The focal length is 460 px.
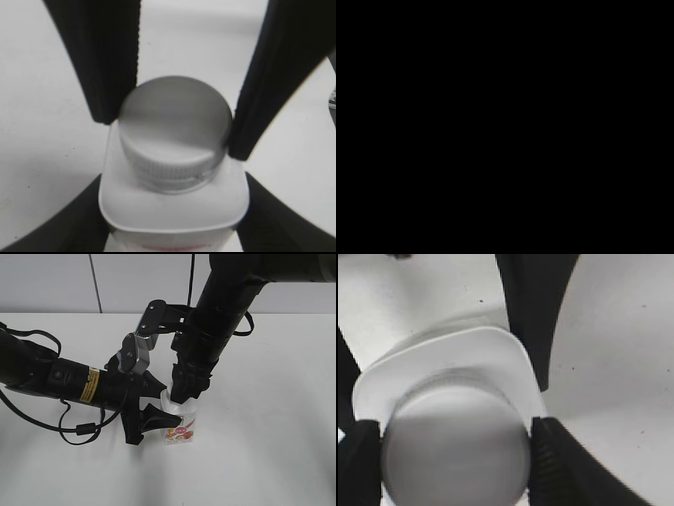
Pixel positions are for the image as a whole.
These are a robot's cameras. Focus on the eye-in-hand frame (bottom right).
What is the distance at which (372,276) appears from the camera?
0.744ft

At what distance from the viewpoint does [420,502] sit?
0.387 feet

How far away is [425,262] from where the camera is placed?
22.7cm

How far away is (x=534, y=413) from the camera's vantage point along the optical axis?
15.1cm

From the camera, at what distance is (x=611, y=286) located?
23.4 centimetres

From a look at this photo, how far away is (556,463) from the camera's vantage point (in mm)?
97

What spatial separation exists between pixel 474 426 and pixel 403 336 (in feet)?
0.417

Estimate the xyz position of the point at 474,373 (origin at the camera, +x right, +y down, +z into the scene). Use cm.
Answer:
(-1.0, -0.2, 14.4)

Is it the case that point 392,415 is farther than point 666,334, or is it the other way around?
point 666,334

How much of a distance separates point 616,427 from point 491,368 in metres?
0.120

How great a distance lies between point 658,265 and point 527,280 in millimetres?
130

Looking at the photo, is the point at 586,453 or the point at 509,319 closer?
the point at 586,453

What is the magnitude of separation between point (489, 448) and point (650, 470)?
156mm

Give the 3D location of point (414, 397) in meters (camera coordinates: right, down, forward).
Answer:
(-0.024, 0.004, 0.118)

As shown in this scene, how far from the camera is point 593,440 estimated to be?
0.809 feet

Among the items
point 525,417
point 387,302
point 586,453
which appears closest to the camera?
point 586,453

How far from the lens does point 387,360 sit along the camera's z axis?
0.472ft
